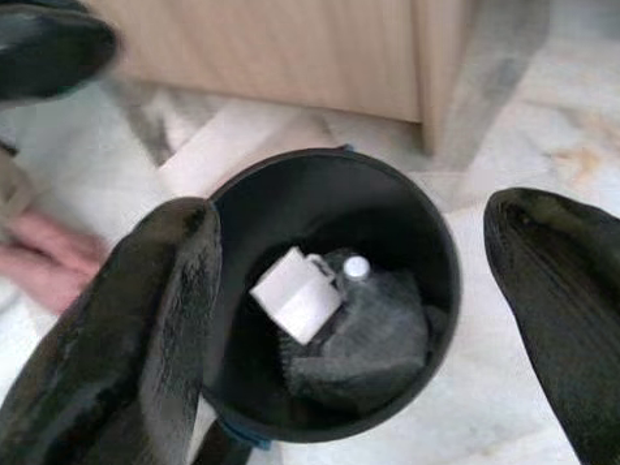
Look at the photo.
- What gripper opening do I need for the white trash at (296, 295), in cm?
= 9.1
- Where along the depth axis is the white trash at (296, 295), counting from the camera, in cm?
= 62.6
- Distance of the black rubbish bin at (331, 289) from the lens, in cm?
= 62.8
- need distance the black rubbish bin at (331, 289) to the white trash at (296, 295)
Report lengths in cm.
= 4.2
